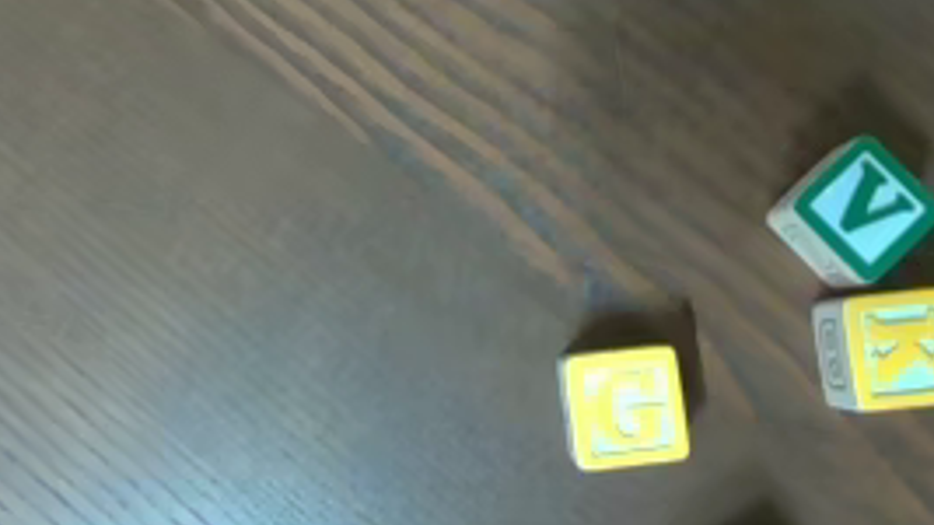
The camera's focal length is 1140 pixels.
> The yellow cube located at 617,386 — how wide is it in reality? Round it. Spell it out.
three centimetres
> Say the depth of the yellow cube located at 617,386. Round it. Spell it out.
thirty-one centimetres
